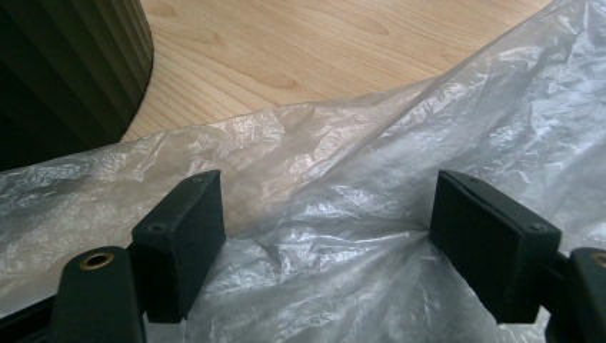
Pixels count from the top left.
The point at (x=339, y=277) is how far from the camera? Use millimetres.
About 83 millimetres

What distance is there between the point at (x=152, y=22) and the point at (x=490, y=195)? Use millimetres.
About 171 millimetres

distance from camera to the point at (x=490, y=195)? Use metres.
About 0.073 metres

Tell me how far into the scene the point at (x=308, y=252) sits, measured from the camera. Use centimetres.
About 8.6 centimetres

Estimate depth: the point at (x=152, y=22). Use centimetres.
About 15.9 centimetres

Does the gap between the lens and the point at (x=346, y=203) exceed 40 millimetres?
Yes

